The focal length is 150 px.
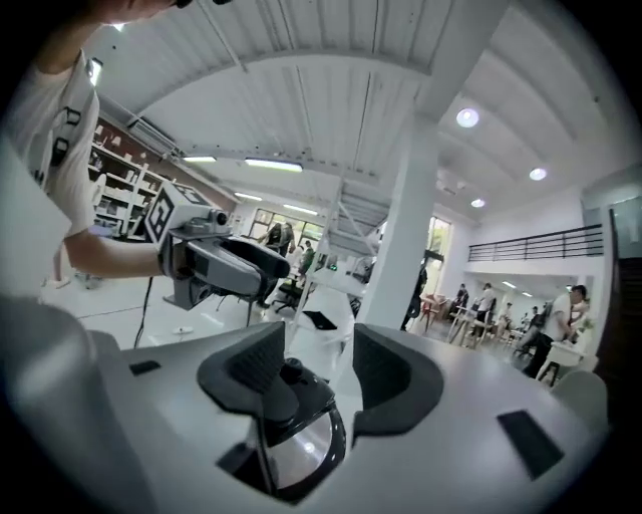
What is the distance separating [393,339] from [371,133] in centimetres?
235.2

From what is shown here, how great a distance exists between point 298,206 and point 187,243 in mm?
4661

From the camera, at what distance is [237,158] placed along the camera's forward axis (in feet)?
9.562

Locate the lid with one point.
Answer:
(296,442)

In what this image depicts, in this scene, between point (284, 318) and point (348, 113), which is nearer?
point (348, 113)

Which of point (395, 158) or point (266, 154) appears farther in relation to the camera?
point (266, 154)

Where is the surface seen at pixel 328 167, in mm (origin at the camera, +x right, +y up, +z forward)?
(160, 1602, 2656)

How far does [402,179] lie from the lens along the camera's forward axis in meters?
0.947

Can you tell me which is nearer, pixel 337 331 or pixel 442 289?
pixel 337 331

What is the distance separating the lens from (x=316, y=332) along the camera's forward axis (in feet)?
3.776

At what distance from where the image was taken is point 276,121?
6.146ft

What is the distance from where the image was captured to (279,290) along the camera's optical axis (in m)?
2.809

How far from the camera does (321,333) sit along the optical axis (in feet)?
3.775

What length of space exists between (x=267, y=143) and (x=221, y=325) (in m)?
3.153

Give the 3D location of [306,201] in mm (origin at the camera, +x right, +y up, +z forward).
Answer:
(-418, 1546, 4512)

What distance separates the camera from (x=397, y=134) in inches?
59.07

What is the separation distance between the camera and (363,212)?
172.7 centimetres

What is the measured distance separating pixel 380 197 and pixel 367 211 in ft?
1.241
